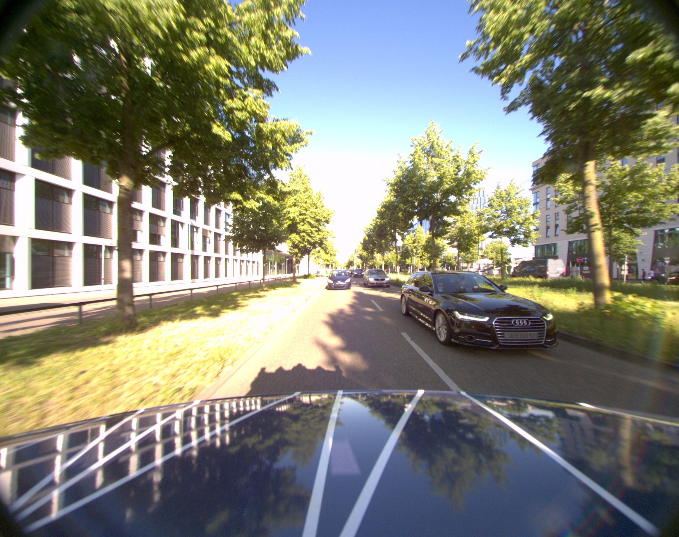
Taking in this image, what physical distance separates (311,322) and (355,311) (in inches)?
81.5

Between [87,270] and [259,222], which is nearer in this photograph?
[259,222]

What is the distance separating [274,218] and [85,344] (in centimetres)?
1067

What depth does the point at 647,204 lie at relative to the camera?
14.2 meters

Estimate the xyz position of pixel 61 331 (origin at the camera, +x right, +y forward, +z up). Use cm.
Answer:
(-783, 670, -169)

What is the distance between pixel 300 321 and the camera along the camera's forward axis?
24.8ft

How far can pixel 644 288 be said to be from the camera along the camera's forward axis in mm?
11950

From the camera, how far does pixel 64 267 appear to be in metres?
15.0

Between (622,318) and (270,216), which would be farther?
(270,216)

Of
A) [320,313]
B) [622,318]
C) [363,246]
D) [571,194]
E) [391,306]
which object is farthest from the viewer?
[363,246]

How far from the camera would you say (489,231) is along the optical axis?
26632 millimetres

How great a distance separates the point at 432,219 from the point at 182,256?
25.7 meters

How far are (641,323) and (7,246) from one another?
24.8 m

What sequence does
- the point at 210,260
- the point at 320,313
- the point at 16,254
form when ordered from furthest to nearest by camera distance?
1. the point at 210,260
2. the point at 16,254
3. the point at 320,313

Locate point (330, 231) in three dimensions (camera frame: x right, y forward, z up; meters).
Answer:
(-1.46, 35.78, 5.91)

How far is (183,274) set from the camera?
86.1 feet

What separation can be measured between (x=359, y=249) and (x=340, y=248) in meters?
6.00

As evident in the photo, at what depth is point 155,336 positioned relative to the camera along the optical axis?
230 inches

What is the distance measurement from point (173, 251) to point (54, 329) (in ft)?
64.1

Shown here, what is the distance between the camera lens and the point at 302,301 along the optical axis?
1153 cm

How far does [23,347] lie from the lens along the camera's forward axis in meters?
5.01

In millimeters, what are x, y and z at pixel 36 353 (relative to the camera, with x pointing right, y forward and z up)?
(-5874, 4607, -1579)

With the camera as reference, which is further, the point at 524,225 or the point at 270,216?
the point at 524,225
